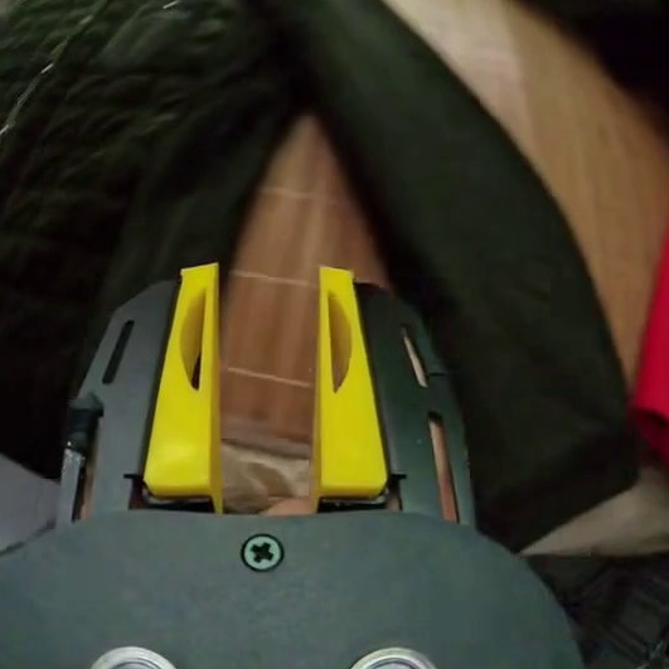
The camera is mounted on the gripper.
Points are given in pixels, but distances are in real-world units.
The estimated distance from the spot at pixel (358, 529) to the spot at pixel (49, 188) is 34.1 centimeters.
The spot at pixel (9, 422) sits 20.3 centimeters from the camera.
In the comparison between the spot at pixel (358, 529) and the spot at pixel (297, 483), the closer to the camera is the spot at pixel (358, 529).
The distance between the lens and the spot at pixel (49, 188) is 22.1 centimeters.
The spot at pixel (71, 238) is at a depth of 22.1 centimeters.
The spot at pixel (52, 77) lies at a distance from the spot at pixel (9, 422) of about 36.1 centimeters.
